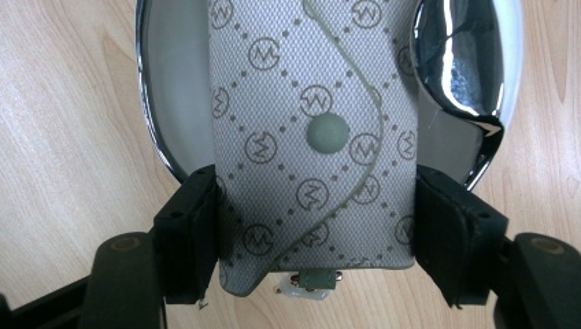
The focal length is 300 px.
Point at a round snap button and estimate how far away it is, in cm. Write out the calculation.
Location: (328, 130)
Endpoints: (308, 124), (345, 142)
Span in the image = √((345 − 308)² + (142 − 124)²) = 41 px
Physical span ≈ 1.1 cm
Distance from the camera = focal length × physical span / span in the image = 300 × 1.1 / 41 = 8.0 cm
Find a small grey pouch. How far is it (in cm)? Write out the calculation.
Location: (311, 137)
Endpoints: (217, 148), (416, 143)
Span in the image = √((416 − 217)² + (148 − 143)²) = 199 px
Physical span ≈ 5.5 cm
Distance from the camera = focal length × physical span / span in the image = 300 × 5.5 / 199 = 8.3 cm
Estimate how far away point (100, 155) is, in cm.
17.8
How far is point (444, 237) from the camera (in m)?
0.076
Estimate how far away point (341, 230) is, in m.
0.084
